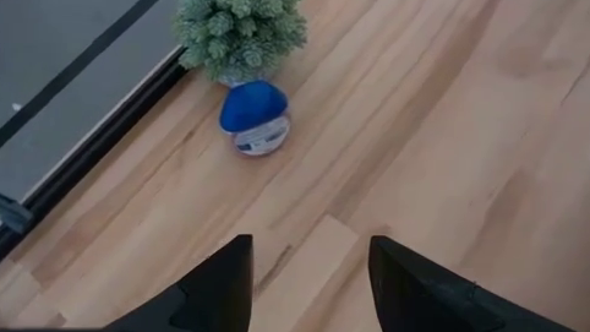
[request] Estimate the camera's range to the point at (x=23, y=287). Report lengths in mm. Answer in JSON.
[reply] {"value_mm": 405}
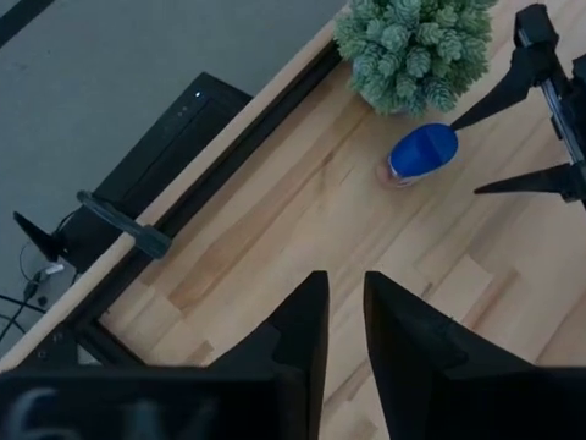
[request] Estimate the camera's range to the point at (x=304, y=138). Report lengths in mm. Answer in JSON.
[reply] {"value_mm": 444}
